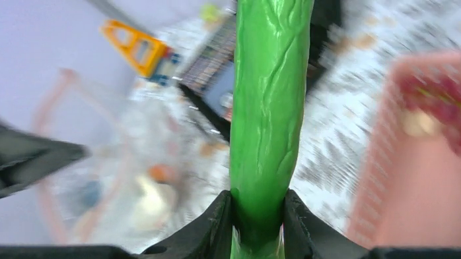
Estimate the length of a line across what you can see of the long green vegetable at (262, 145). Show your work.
Physical span ≈ 2.8 cm
Edges: (231, 143), (298, 149)
Apparent span = √((298 − 231)² + (149 − 143)²) = 67 px
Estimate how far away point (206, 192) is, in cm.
49.8
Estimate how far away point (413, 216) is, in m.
0.31
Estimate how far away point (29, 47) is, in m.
0.68
